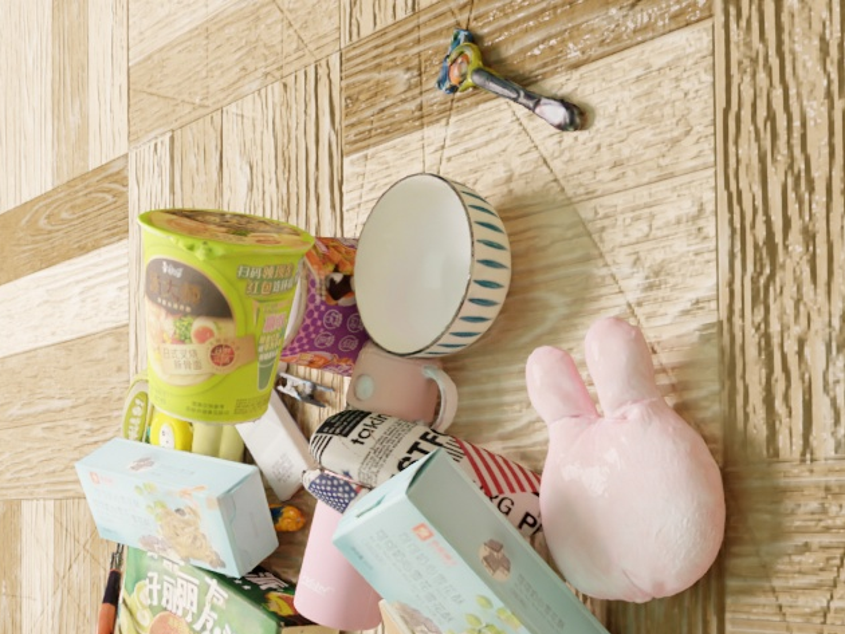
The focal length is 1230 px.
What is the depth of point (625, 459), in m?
0.669
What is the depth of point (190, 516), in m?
0.965
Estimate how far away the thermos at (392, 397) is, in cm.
85.1
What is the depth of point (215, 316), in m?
0.744
